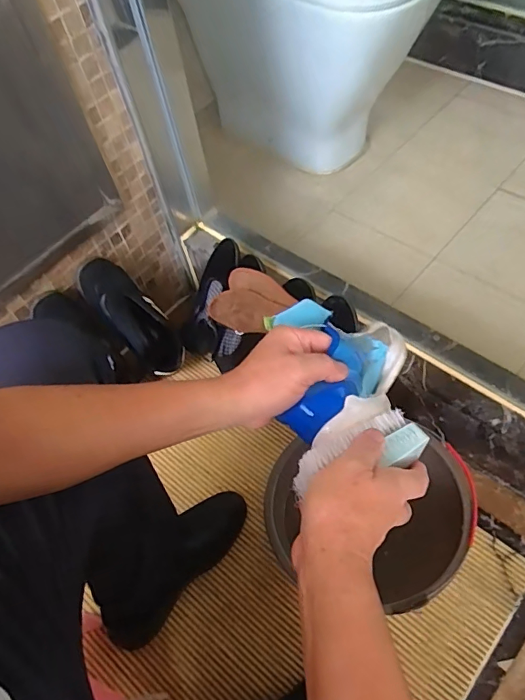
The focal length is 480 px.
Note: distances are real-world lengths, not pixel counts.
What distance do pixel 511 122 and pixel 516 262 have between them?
1.862 feet

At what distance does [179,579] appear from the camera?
696 mm

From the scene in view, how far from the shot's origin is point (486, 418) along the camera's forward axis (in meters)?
0.720

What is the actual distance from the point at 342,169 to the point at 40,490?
123.6 cm

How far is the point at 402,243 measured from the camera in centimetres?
117.8

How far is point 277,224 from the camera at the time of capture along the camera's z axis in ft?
4.145

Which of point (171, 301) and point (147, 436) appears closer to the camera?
point (147, 436)

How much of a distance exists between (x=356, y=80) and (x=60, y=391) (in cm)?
107.4

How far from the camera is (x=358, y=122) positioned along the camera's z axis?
4.254ft

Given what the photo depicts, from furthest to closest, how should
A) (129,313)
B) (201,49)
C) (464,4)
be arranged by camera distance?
(464,4), (201,49), (129,313)

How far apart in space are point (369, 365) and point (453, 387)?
0.317 meters

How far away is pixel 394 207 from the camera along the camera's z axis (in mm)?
1256

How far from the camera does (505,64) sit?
1514 mm

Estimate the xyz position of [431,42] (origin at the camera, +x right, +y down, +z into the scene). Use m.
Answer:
(0.517, -0.903, 1.578)

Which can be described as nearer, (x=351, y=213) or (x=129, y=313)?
(x=129, y=313)

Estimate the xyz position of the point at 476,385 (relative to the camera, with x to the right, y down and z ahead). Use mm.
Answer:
(347, 62, 753)

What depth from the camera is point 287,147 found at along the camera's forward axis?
54.88 inches

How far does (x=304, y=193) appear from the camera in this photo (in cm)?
132.5

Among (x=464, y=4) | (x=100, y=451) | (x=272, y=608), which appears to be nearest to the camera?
(x=100, y=451)

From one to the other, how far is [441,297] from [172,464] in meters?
0.678

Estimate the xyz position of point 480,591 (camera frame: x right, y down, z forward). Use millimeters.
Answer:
(342, 380, 679)

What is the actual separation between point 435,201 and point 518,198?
0.202m

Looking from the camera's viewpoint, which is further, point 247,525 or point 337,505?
point 247,525
